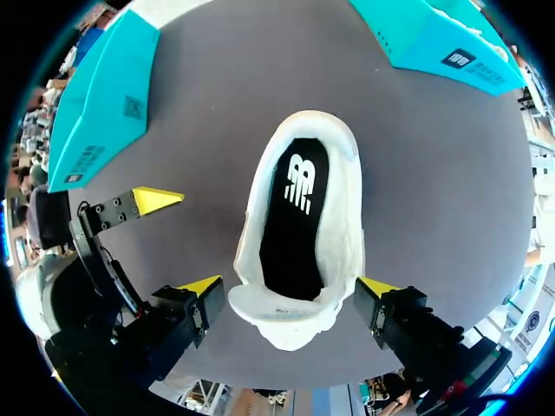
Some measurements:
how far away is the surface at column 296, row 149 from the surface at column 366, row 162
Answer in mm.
approx 98 millimeters

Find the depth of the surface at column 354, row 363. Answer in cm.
The depth is 27.4 centimeters.

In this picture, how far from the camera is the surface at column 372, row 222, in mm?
Roughly 222 millimeters from the viewpoint.

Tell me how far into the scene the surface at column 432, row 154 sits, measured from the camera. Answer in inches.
It's 7.7 inches away.

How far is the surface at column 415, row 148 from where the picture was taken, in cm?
The depth is 19.8 centimeters.

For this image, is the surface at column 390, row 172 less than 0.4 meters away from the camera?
Yes

